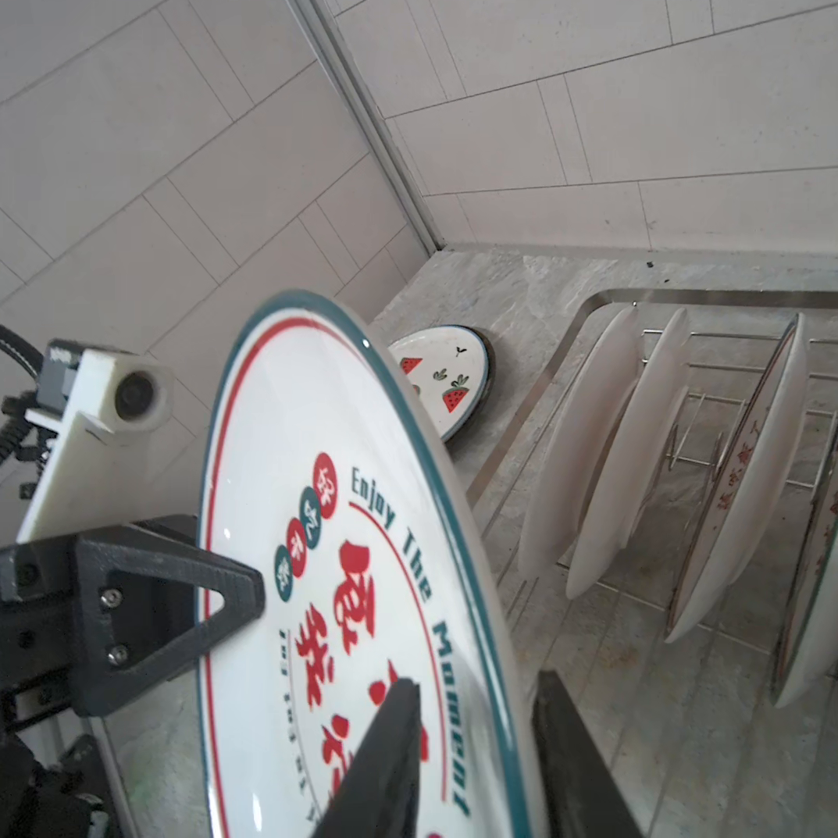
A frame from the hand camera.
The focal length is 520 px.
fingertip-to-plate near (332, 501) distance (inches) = 3
